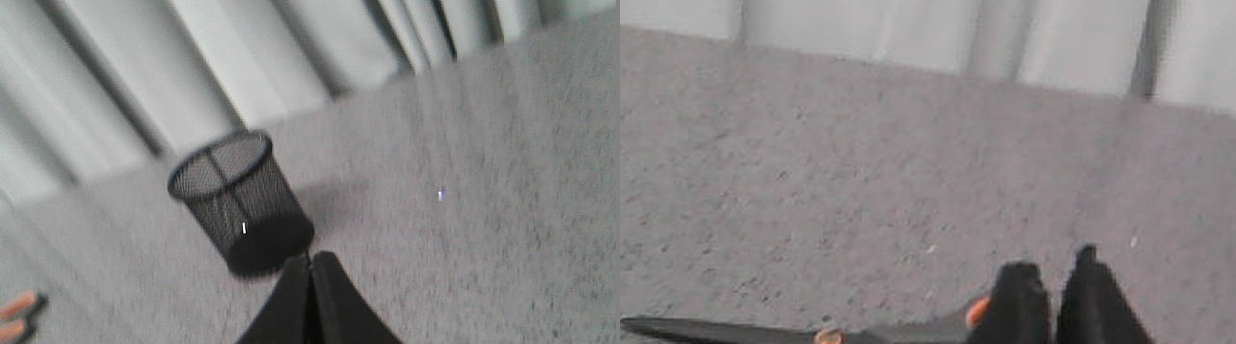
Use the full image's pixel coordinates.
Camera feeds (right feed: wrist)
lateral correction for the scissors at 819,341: Left
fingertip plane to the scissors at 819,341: 218 millimeters
